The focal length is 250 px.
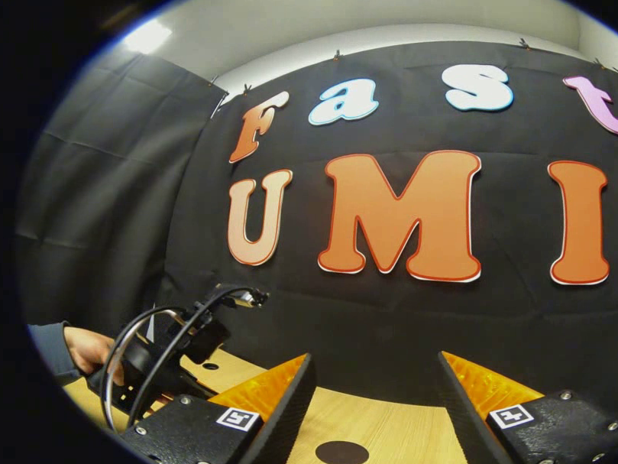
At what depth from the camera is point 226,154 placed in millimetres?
890

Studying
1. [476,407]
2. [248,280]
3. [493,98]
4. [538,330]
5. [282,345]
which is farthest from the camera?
[248,280]

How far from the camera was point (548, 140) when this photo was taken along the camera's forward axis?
282 mm

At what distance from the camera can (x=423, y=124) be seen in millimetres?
465

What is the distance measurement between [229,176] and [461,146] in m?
0.744

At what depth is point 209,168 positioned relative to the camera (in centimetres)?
91.0

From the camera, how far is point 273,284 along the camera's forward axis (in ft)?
2.098

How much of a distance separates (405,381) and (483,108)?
72.3cm

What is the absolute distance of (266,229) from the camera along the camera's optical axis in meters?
0.680

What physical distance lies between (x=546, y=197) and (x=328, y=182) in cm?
48.1

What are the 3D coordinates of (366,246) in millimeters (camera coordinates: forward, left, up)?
(495, -118, -34)

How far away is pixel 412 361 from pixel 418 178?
1.408 feet

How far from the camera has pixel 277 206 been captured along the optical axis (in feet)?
2.189

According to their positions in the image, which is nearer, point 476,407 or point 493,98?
point 476,407

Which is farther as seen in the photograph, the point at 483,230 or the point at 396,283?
the point at 396,283

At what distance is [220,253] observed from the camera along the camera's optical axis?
804 mm

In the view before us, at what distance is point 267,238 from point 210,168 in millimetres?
488

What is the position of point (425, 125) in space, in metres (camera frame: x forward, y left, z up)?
(0.462, -0.242, 0.282)

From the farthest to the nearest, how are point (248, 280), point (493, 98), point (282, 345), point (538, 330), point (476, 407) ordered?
point (248, 280) > point (282, 345) > point (493, 98) > point (538, 330) > point (476, 407)

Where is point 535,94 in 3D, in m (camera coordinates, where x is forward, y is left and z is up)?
(0.297, -0.489, 0.411)

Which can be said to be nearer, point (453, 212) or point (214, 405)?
point (214, 405)

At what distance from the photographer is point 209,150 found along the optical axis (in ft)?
3.098

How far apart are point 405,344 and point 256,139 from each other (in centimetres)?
84.2
